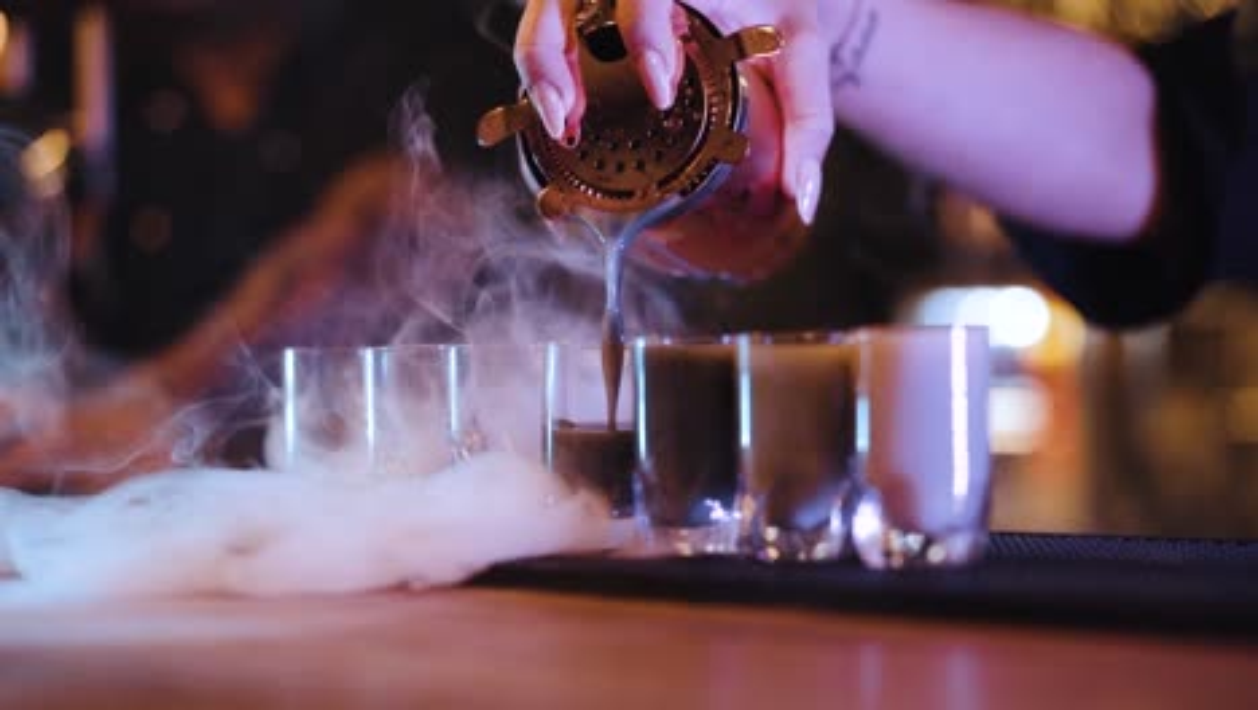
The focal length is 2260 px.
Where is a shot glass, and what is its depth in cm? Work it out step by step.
Location: (923, 447)
Edge pixels: (920, 566), (928, 329)
Size in the image = √((928 − 920)² + (566 − 329)²) = 237 px
True size ≈ 7.0 cm
Distance = focal length × true size / size in the image = 2260 × 7.0 / 237 = 66.8 cm
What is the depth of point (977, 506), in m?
0.669
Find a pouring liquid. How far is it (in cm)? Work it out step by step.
Location: (614, 299)
Edge pixels: (611, 216), (611, 428)
Size in the image = 428 − 216 = 212 px
True size ≈ 6.5 cm
Distance = focal length × true size / size in the image = 2260 × 6.5 / 212 = 69.3 cm
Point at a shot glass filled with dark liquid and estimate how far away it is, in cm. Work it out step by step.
Location: (797, 445)
Edge pixels: (794, 560), (797, 334)
Size in the image = √((797 − 794)² + (560 − 334)²) = 226 px
True size ≈ 6.7 cm
Distance = focal length × true size / size in the image = 2260 × 6.7 / 226 = 67.0 cm
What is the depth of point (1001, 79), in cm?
95.8
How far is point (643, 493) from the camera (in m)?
0.696
